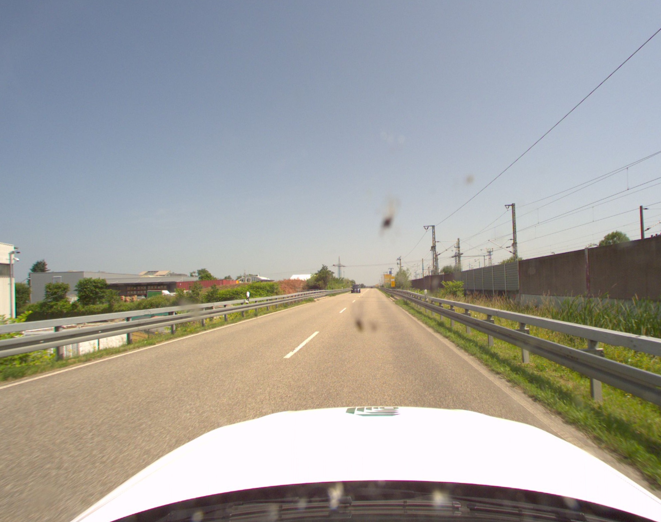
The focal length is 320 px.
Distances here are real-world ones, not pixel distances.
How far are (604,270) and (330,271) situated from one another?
45827 millimetres

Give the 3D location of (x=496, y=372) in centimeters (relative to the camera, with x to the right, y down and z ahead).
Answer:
(284, 187, 510)

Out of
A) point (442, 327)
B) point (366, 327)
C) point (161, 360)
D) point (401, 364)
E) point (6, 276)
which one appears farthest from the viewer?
point (6, 276)

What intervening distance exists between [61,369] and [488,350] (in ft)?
28.1

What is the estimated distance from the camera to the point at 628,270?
11141 millimetres

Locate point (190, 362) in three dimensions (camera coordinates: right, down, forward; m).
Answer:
(-2.84, 2.09, 6.94)

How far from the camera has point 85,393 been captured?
5.11m

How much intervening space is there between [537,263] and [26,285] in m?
70.4

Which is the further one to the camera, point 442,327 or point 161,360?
point 442,327

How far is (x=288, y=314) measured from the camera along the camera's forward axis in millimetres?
18155

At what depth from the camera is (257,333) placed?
11.1m

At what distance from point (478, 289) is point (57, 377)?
2960cm

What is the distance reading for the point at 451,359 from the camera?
6.24 meters

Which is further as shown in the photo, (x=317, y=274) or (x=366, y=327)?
(x=317, y=274)

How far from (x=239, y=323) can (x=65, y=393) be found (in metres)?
9.24

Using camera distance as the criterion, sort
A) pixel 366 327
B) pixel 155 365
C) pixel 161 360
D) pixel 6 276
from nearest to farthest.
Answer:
pixel 155 365, pixel 161 360, pixel 366 327, pixel 6 276

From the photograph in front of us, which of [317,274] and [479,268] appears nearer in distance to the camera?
[479,268]

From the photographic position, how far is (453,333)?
9216 millimetres

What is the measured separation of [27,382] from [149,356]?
7.24ft

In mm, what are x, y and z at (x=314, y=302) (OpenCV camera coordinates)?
(-1447, 4013, 31916)

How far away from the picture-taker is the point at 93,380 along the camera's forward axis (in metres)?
5.69

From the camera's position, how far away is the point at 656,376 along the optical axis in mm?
2614

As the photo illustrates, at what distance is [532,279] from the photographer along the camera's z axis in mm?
18577
